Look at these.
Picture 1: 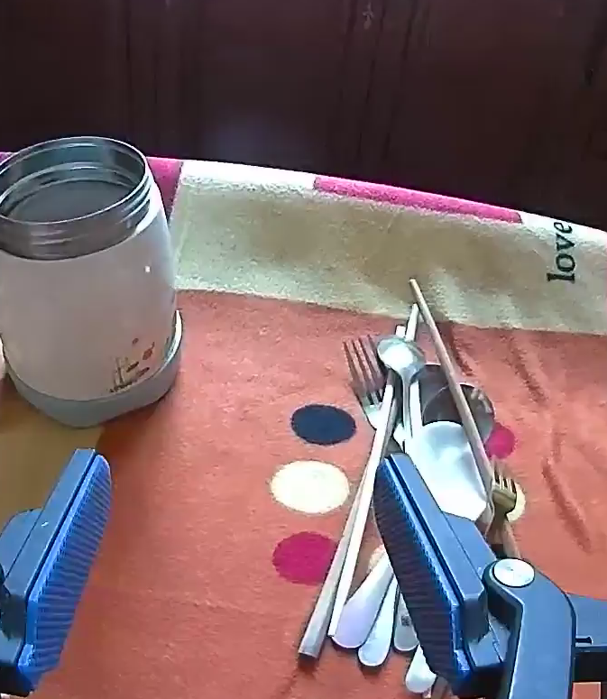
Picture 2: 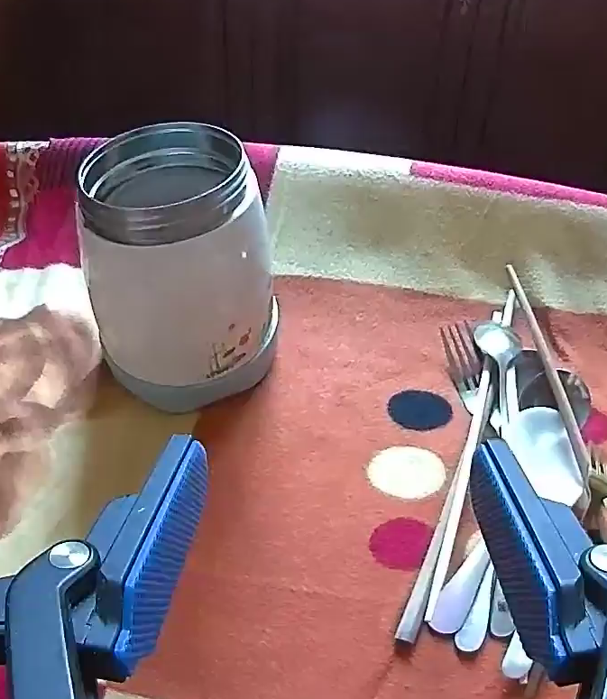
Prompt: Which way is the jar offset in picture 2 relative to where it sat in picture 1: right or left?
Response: right

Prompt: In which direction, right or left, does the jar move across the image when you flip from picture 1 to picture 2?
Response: right

